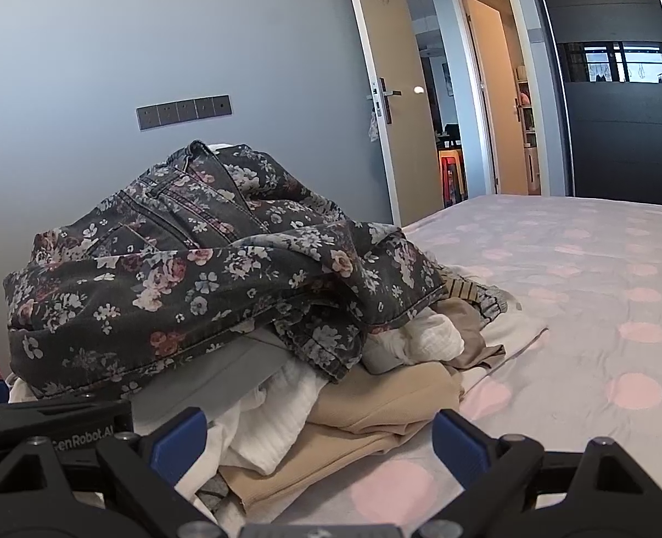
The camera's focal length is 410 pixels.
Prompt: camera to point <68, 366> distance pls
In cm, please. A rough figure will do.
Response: 20 cm

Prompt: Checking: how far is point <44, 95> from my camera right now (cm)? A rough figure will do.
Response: 79 cm

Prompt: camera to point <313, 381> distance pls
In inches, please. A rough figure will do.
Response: 11 in

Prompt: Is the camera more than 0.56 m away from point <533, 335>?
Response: nope

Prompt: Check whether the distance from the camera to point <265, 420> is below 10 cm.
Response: nope

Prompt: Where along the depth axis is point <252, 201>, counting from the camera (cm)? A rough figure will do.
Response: 34 cm

